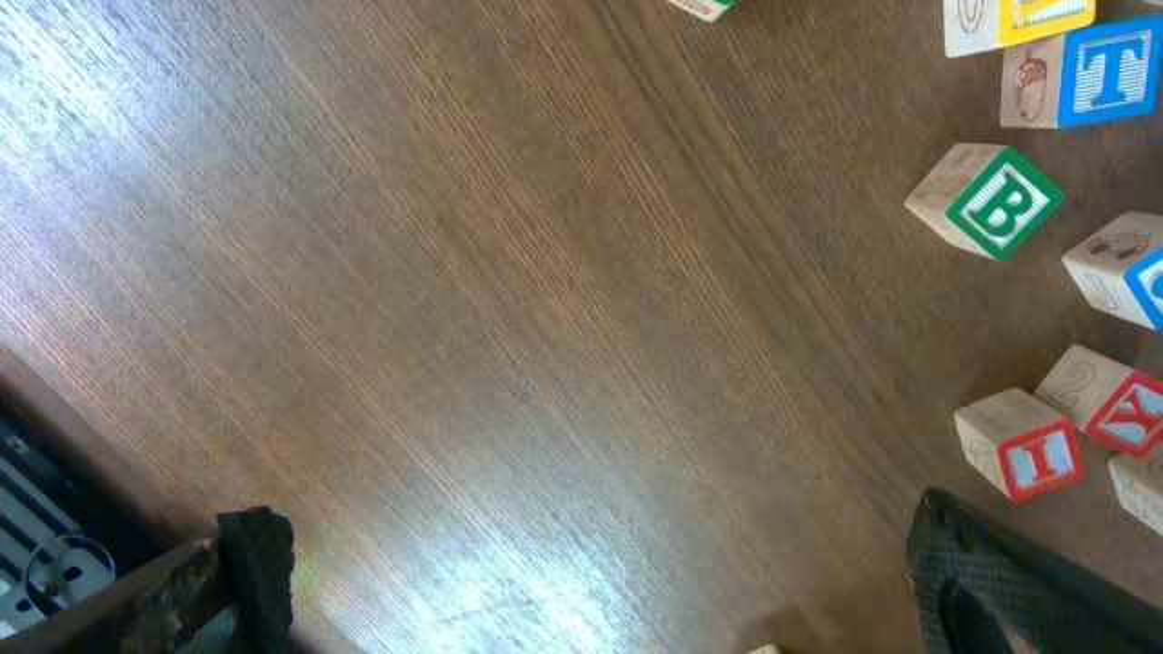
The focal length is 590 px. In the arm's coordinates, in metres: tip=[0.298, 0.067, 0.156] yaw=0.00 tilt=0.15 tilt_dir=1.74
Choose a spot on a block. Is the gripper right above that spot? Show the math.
Block: at (984, 198)
Going straight down, the gripper lands at: (591, 289)
Gap right in the image: about 0.141 m
Gap up in the image: about 0.044 m
Image right, in the arm's axes = (cos(yaw), sin(yaw)) = (cos(0.00), sin(0.00)) = (1.000, 0.000)
Image up, in the arm's axes = (-sin(yaw), cos(yaw)) = (0.000, 1.000)
Move = gap right * image right + gap up * image up = 0.141 * (1.000, 0.000) + 0.044 * (0.000, 1.000) = (0.141, 0.044) m
Goal = tip + move = (0.298, 0.067) + (0.141, 0.044) = (0.439, 0.111) m
Length of the move = sqrt(0.141^2 + 0.044^2) = 0.148 m
Lined up (within 0.02 m)? 0.148 >= 0.02, so no
